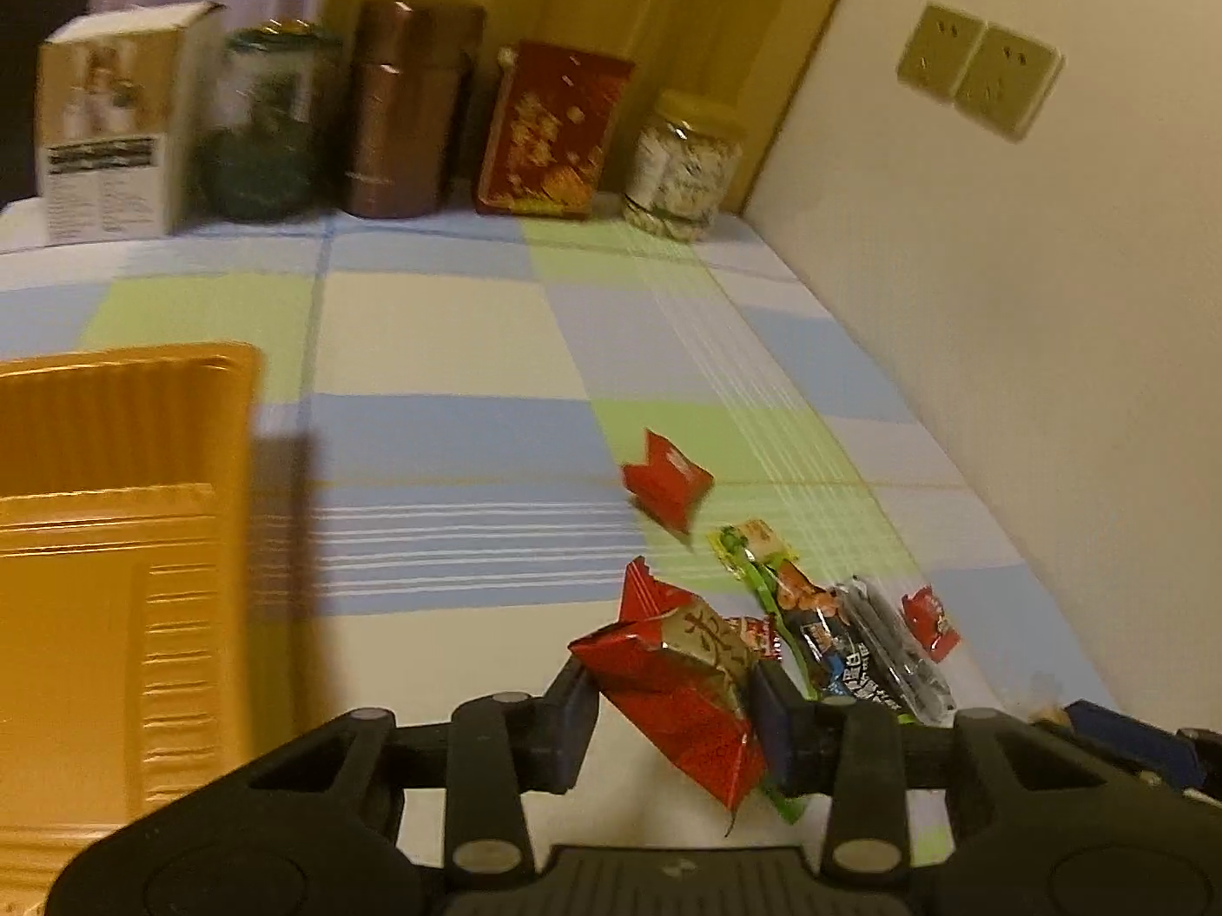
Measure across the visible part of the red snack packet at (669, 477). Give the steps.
True span ≈ 3.5 cm
Edges: (645, 509), (686, 457)
Span in the image = √((686 - 645)² + (509 - 457)²) = 66 px
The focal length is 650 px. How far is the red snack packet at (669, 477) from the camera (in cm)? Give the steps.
Depth = focal length × true span / span in the image = 650 × 3.5 / 66 = 34.5 cm
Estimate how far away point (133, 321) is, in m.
0.30
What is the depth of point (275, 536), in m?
0.26
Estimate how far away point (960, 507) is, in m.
0.46
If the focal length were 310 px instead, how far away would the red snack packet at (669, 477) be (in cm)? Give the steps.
Depth = focal length × true span / span in the image = 310 × 3.5 / 66 = 16.4 cm
